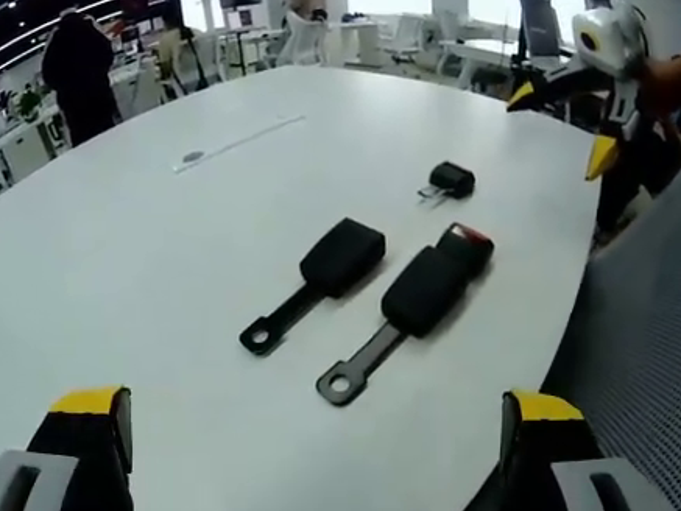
**The spot at pixel x=299, y=148 is how far from the camera?
[A] 321 mm
[B] 788 mm
[C] 205 mm
[D] 503 mm**
[D] 503 mm

**how far past the spot at pixel x=264, y=123 is the spot at pixel x=337, y=39, depth-wise
[A] 2615 mm
[B] 1310 mm**
[A] 2615 mm

**How much more remote from the camera is the spot at pixel x=315, y=80 than the spot at pixel x=298, y=220?
[A] 218 mm
[B] 103 mm
[C] 462 mm**
[C] 462 mm

**Is the spot at pixel x=477, y=373 at a shallower depth than the spot at pixel x=558, y=162?
[A] No
[B] Yes**
[B] Yes

**I need the actual distance from the spot at pixel x=558, y=162 to the spot at pixel x=315, y=80, not the on-screen one.
[A] 2693 mm
[B] 1339 mm
[C] 666 mm
[D] 5413 mm**
[C] 666 mm

